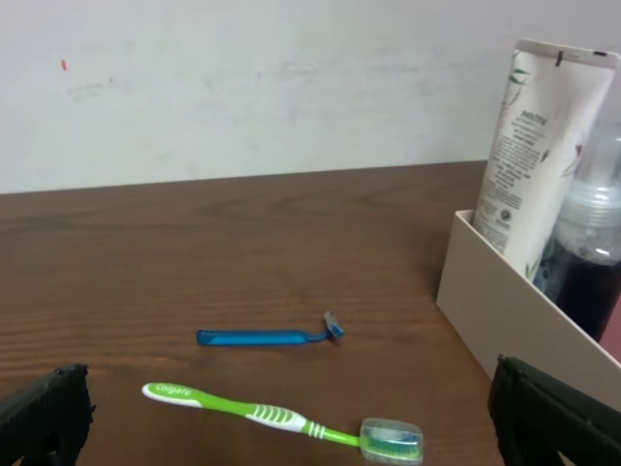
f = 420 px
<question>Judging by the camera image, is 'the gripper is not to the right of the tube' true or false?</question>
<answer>true</answer>
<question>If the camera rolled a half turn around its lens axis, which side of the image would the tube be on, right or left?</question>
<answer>left</answer>
